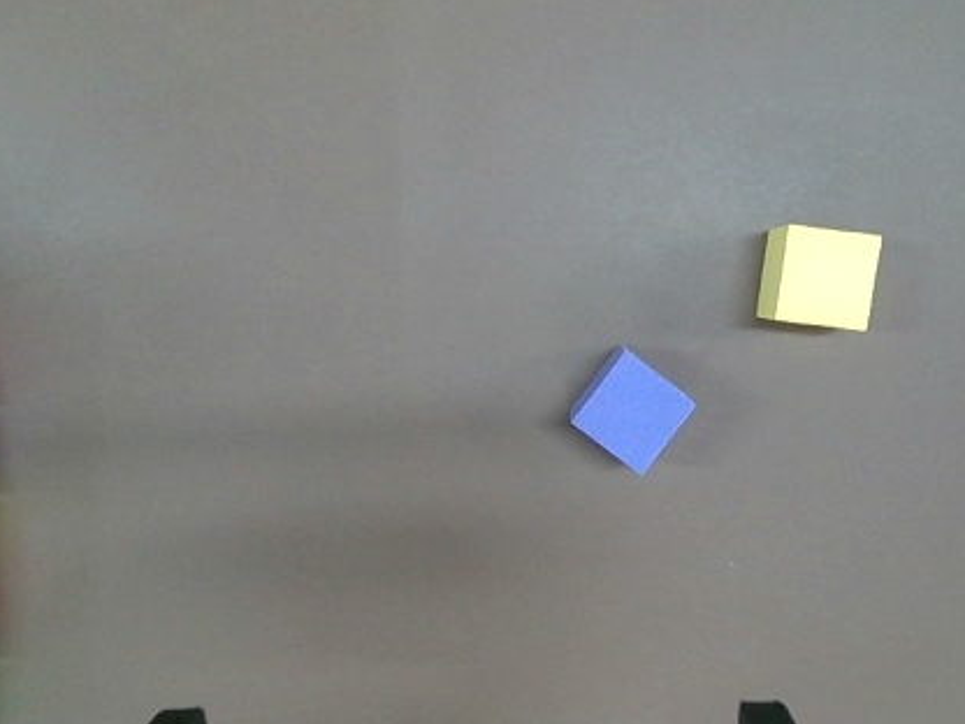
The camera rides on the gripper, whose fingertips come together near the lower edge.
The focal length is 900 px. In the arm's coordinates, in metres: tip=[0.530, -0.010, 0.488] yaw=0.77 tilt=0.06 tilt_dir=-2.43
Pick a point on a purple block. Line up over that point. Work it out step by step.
Purple block: at (629, 411)
Going straight down, the gripper lands at: (552, 399)
Offset right in the image ≈ 0.052 m
Offset up in the image ≈ -0.002 m
Image right, in the arm's axes = (cos(yaw), sin(yaw)) = (cos(0.77), sin(0.77)) = (0.718, 0.696)
Image up, in the arm's axes = (-sin(yaw), cos(yaw)) = (-0.696, 0.718)
Move = offset right · image right + offset up · image up = 0.052 · (0.718, 0.696) + (-0.002) · (-0.696, 0.718) = (0.039, 0.035) m
New position = tip + move = (0.530, -0.010) + (0.039, 0.035) = (0.569, 0.025) m
Length of the move = √(0.039² + 0.035²) = 0.052 m
Lined up before moving (within 0.02 m)? 0.052 ≥ 0.02, so no
